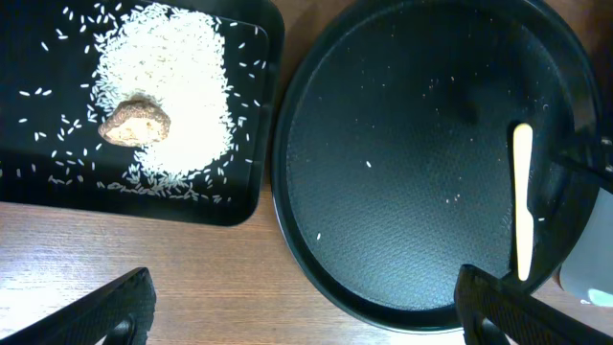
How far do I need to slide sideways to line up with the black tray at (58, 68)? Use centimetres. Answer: Left 20.8 cm
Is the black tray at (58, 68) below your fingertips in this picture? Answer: No
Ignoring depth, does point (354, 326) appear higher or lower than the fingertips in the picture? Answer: Lower
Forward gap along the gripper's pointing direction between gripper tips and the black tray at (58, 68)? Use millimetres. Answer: 198 mm
